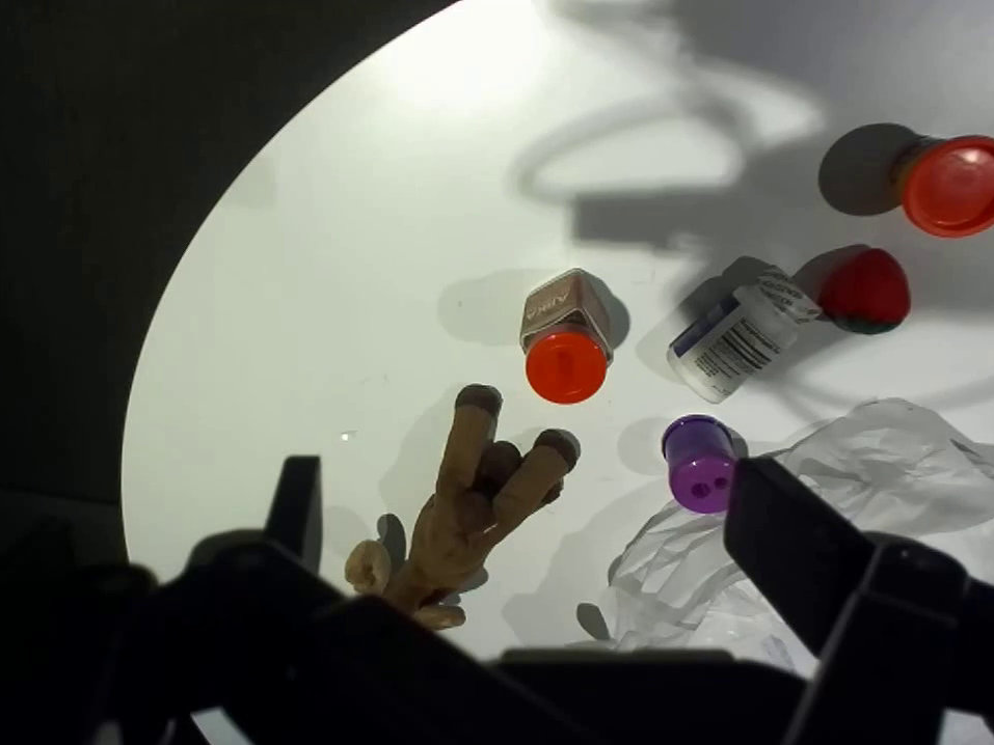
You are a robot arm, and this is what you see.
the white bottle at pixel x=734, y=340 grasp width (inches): 1.8
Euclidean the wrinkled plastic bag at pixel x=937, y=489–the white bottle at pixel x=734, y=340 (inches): 5.8
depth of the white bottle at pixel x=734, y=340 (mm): 456
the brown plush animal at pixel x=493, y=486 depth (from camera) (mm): 545
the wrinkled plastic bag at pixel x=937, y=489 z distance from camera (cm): 45.2
